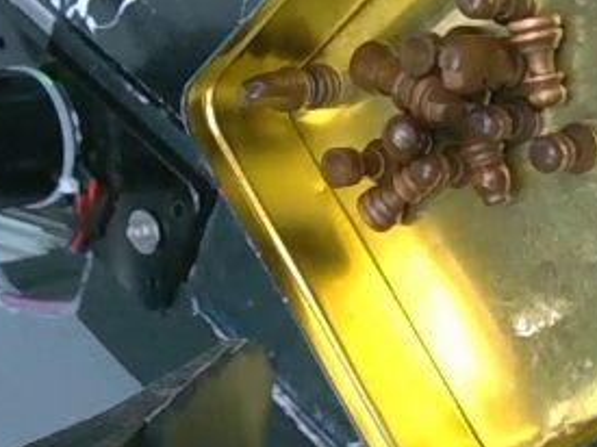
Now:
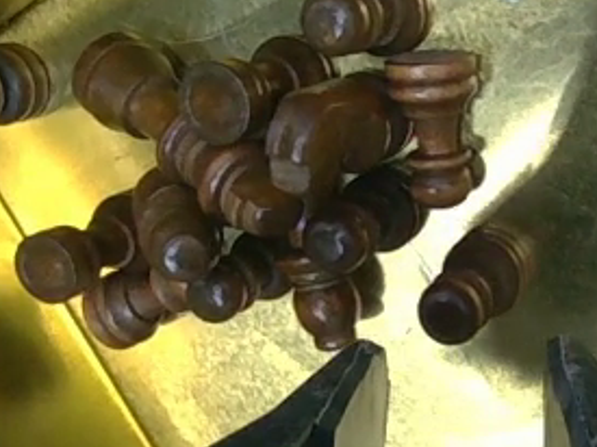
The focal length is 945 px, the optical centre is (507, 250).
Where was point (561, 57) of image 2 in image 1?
out of view
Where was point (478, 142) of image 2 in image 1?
[568, 70]
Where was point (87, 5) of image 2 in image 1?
[358, 35]
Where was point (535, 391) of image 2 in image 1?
out of view
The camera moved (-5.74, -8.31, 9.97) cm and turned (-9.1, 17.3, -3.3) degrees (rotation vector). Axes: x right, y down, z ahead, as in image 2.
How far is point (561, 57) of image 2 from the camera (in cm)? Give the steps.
In image 1: out of view, so can't triangulate
Depth ≈ 16.6 cm
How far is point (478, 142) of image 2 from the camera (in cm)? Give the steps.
In image 1: (568, 70)
Lens distortion: small
Corrected for the turn = (568, 70) rotated by (9.1, -17.3, 3.3) degrees = (290, -104)
Parallax in y = -104 - 142 = -246 px
Pixels from centre = -104 - 250 = -354 px
Depth = (focal length · move down - pixels from centre · move ahead) / parallax = (945 · (-8.31) - (-354) · 9.97) / (-246) = (-7852.95 - (-3529.38)) / (-246) = -4323.57 / (-246) = 17.6 cm
